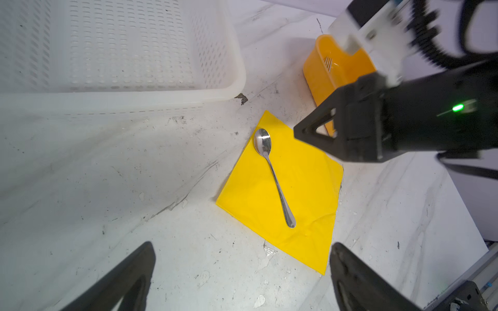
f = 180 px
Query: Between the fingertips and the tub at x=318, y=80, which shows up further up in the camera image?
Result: the tub at x=318, y=80
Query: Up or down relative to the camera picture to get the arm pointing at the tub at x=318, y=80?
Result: up
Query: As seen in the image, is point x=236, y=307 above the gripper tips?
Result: no
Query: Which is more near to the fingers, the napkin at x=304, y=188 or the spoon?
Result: spoon
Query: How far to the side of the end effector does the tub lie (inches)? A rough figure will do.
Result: 6 right
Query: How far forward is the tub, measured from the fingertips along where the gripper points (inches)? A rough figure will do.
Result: 13
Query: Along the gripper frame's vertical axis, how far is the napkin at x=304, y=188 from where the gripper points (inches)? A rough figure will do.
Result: 4 down
